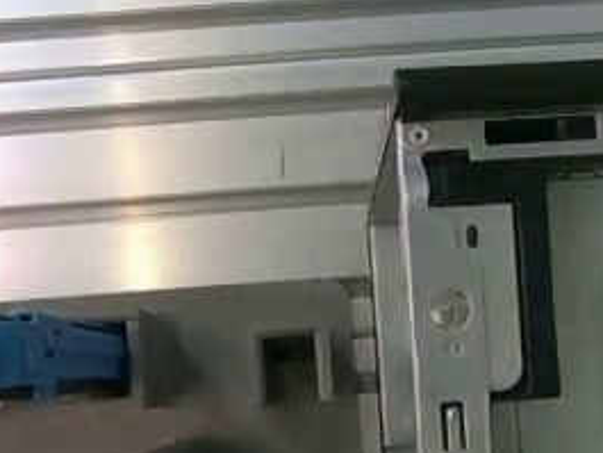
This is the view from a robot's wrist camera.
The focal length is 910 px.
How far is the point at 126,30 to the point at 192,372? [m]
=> ~0.148 metres
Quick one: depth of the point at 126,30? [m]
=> ~0.399 metres
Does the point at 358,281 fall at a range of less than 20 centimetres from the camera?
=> no
